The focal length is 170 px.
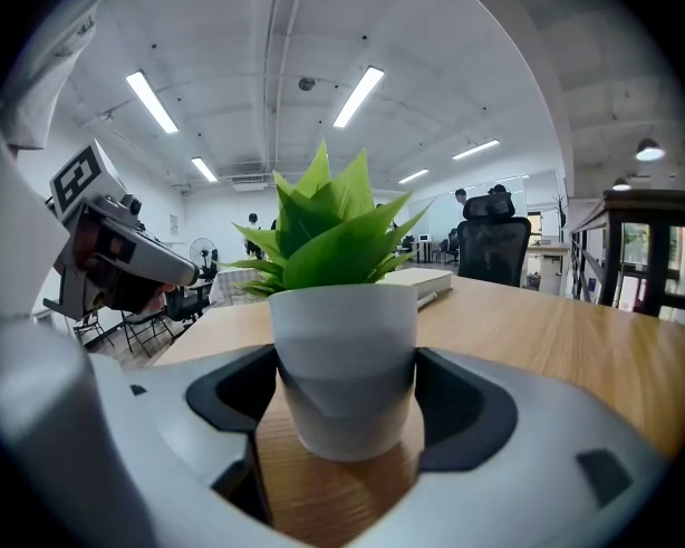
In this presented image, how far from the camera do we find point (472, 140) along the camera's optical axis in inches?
119.16

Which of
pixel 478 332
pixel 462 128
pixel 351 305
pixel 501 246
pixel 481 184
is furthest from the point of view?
pixel 481 184

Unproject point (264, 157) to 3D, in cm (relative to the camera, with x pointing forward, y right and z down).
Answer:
(350.7, -198.4, -292.4)

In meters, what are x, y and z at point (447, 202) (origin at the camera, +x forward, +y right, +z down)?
(4.484, 3.312, -2.227)

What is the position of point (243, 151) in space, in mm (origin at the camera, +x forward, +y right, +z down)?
(3053, -2335, -2853)

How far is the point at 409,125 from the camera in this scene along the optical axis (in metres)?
2.998

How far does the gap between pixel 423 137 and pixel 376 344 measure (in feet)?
17.926

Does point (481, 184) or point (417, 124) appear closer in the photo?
point (417, 124)

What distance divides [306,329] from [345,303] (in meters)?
0.022

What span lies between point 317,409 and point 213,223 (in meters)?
5.687

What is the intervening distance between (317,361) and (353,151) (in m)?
5.439

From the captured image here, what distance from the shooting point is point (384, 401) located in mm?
73

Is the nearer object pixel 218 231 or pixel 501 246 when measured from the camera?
pixel 501 246

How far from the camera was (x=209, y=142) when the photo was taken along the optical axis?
235.5 cm

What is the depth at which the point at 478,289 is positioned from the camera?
15.07 inches

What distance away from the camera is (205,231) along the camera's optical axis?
4014 mm

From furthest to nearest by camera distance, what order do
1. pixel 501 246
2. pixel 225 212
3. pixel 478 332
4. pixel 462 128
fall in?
pixel 225 212 > pixel 462 128 > pixel 501 246 > pixel 478 332

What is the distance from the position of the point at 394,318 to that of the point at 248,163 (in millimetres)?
5240

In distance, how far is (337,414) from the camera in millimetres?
70

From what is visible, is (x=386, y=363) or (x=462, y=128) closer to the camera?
(x=386, y=363)

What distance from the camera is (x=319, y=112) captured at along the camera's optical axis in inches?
97.89

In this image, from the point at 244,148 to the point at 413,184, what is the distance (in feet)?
18.262

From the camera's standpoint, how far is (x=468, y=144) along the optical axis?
3.303 metres
